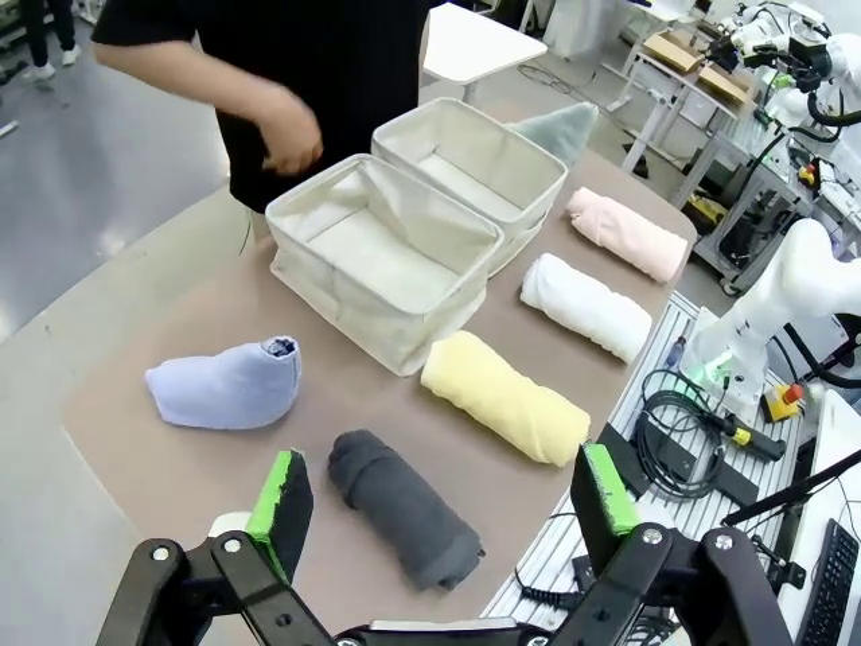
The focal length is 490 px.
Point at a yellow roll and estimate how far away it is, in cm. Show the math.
Pixel: (506, 397)
Opposite edges: (485, 427), (520, 375)
Apparent span = sqrt((520 - 485)^2 + (427 - 375)^2) = 63 px
Physical span ≈ 8.1 cm
Depth = focal length * physical span / apparent span = 490 * 8.1 / 63 = 63.0 cm
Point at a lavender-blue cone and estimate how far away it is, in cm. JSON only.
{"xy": [229, 384], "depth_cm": 49.8}
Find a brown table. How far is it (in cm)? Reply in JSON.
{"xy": [128, 451], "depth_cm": 52.4}
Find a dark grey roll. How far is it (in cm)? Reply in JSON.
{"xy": [404, 509], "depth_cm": 49.3}
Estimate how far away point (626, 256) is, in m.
0.85
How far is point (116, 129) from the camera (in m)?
2.15
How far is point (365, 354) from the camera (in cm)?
67.1
